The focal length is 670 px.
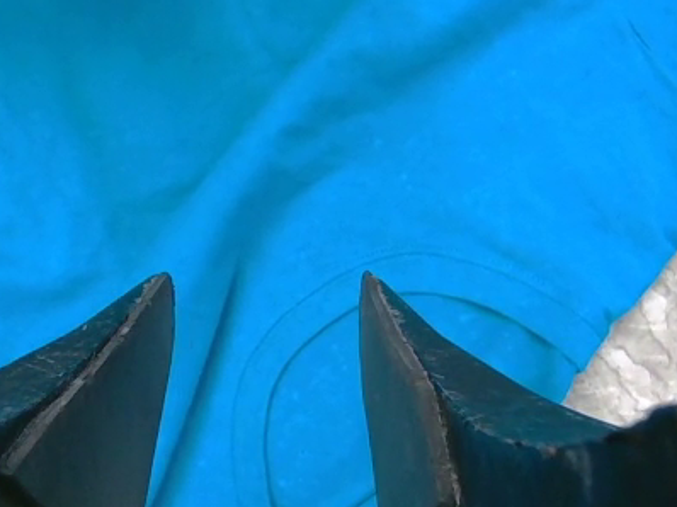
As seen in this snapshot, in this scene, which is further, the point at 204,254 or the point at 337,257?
the point at 337,257

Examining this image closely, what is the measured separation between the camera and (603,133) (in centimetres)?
30.8

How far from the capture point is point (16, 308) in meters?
0.31

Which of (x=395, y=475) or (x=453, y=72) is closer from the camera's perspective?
(x=395, y=475)

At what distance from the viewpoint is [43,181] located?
0.32 m

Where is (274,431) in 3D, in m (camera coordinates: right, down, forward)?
(-0.029, 0.081, 0.310)

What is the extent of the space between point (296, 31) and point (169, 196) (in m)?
0.10

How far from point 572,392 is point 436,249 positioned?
0.09 meters

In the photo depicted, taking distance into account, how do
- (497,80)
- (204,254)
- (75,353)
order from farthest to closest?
(497,80) > (204,254) > (75,353)

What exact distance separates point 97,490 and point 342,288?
0.22 metres

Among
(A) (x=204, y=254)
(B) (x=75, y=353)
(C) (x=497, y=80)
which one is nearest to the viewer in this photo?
(B) (x=75, y=353)

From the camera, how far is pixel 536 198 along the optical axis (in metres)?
0.31

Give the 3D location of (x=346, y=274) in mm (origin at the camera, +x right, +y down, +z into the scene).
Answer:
(3, 9, 312)

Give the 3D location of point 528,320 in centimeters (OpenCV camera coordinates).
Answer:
(8.2, 2.9, 29.9)

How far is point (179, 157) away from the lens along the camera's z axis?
0.32 meters

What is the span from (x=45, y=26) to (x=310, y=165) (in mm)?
156

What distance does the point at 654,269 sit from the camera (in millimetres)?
299

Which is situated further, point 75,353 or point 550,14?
point 550,14

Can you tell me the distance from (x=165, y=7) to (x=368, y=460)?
9.29 inches

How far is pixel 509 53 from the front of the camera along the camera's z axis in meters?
0.31

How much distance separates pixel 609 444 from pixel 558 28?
1.004 feet

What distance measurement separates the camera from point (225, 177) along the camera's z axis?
29.1 cm

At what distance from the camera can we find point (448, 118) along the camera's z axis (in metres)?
0.31
